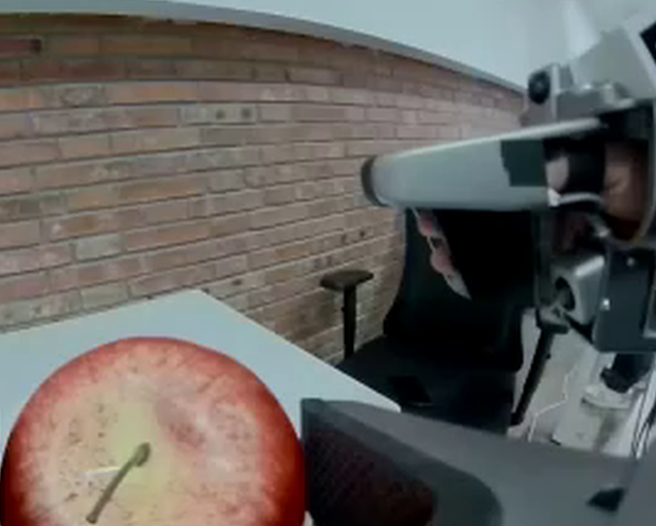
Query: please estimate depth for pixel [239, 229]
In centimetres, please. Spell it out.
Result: ninety-eight centimetres
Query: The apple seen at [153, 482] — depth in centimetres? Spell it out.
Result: seven centimetres
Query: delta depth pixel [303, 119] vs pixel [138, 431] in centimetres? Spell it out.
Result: one hundred one centimetres
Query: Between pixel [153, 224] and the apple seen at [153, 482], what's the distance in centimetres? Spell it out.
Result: eighty-one centimetres
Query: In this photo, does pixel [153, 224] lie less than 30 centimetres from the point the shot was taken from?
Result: no
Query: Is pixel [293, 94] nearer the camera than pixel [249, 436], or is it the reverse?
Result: pixel [249, 436]
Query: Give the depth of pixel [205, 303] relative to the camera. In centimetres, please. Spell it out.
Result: eighty-three centimetres
